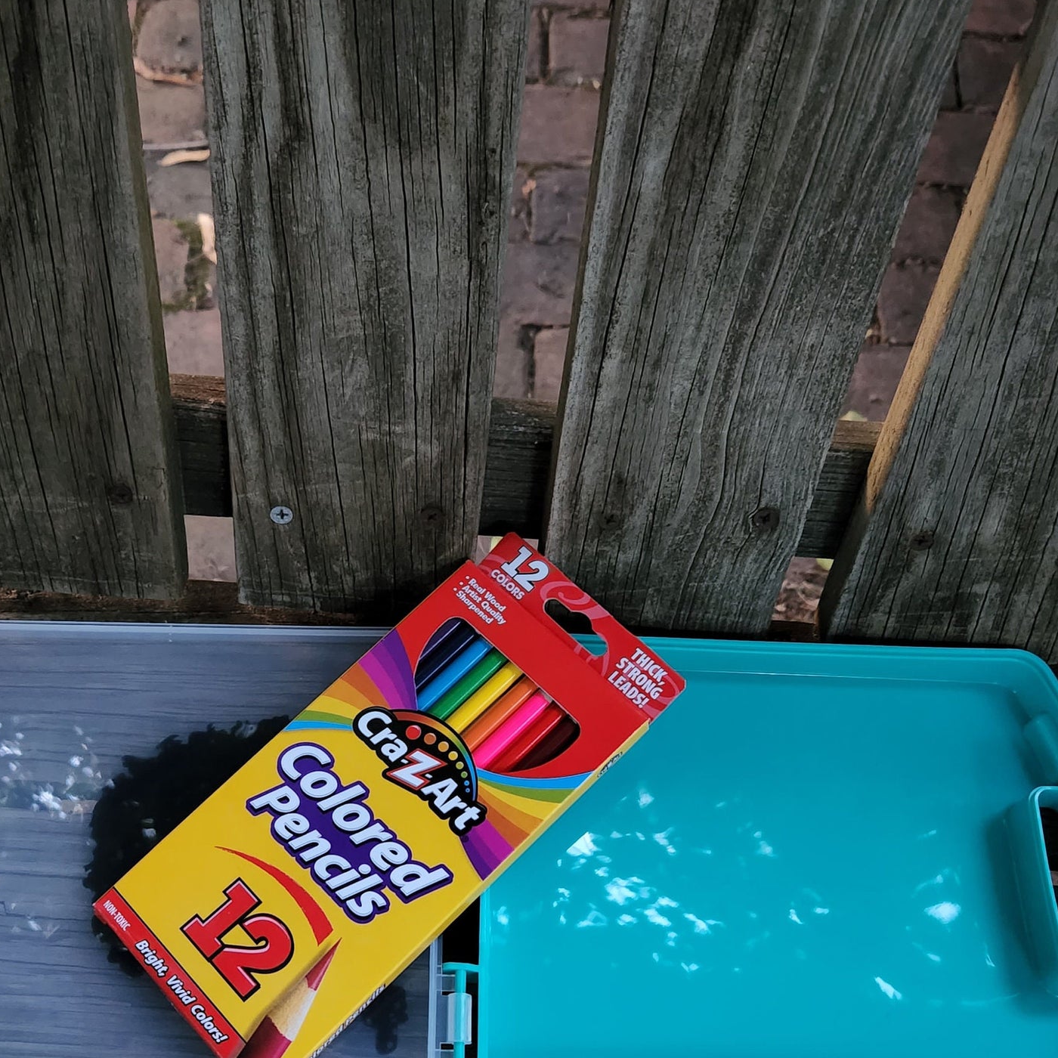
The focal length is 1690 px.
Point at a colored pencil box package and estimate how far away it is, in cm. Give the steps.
Location: (384, 812)
Opposite edges: (178, 1006), (595, 606)
Span in pixels = √((595 - 178)² + (1006 - 606)²) = 578 px
True span ≈ 20.2 cm
Distance from the camera = focal length × true span / span in pixels = 1690 × 20.2 / 578 = 59.1 cm
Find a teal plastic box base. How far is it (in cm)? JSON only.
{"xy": [831, 916], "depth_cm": 62.3}
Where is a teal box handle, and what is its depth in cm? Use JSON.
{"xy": [1045, 892], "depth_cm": 61.6}
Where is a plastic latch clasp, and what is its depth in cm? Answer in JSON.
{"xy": [456, 1022], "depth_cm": 59.4}
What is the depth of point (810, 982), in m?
0.613
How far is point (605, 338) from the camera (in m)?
0.575
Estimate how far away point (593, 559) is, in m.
0.657
